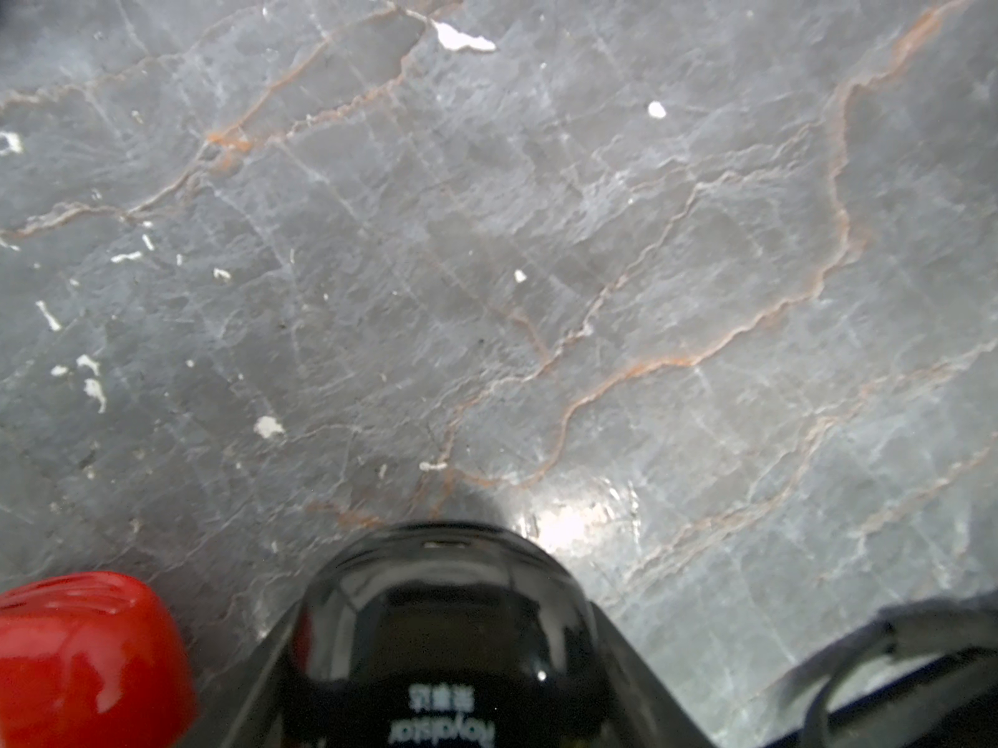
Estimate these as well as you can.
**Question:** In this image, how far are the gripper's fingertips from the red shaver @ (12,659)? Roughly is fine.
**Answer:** The red shaver @ (12,659) is located 8 centimeters from the end effector's fingertips.

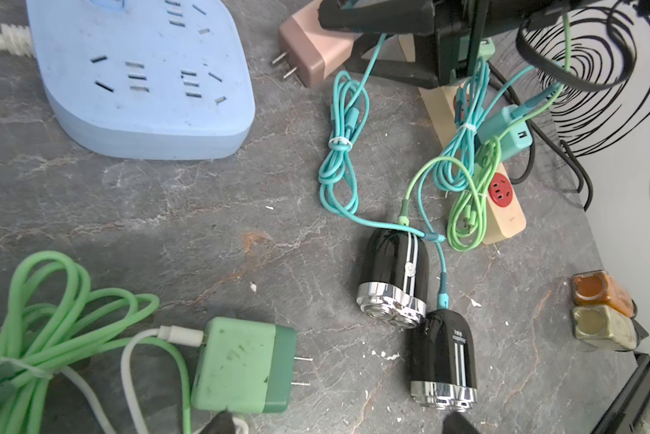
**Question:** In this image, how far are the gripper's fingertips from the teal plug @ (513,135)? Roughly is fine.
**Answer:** The teal plug @ (513,135) is located 28 centimeters from the end effector's fingertips.

